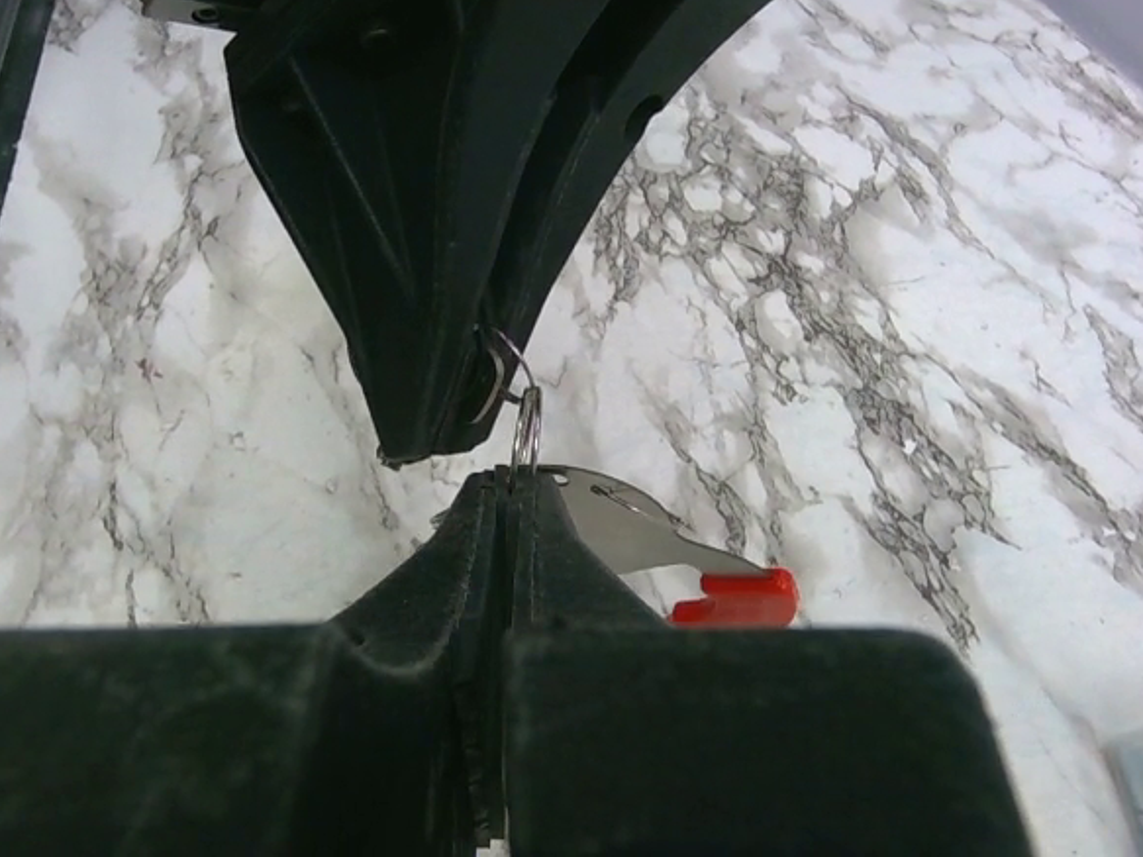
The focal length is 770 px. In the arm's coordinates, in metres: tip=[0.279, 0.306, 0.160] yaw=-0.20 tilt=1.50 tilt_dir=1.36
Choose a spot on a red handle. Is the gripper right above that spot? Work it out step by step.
Red handle: pixel (742, 601)
Going straight down, the gripper lands at: (487, 696)
Error right in the picture ≈ 0.052 m
Error up in the picture ≈ -0.009 m (measured in the arm's xy plane; from this camera angle, the point appears above the landing spot)
Picture right, in the arm's axes = (cos(yaw), sin(yaw)) = (cos(-0.20), sin(-0.20)) = (0.980, -0.199)
Picture up, in the arm's axes = (-sin(yaw), cos(yaw)) = (0.199, 0.980)
Move = error right · picture right + error up · picture up = 0.052 · (0.980, -0.199) + (-0.009) · (0.199, 0.980) = (0.049, -0.019) m
Target = tip + move = (0.279, 0.306) + (0.049, -0.019) = (0.328, 0.287) m
Length of the move = √(0.049² + (-0.019)²) = 0.053 m
Lined up (within 0.02 m)? 0.053 ≥ 0.02, so no
